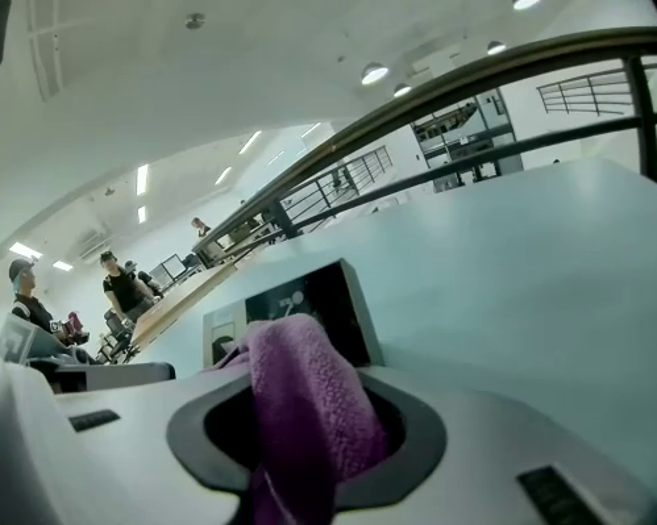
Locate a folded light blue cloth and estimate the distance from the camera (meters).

This photo doesn't show any folded light blue cloth.

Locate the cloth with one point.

(306, 416)

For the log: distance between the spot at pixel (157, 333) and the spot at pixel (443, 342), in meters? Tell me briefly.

~1.321 m

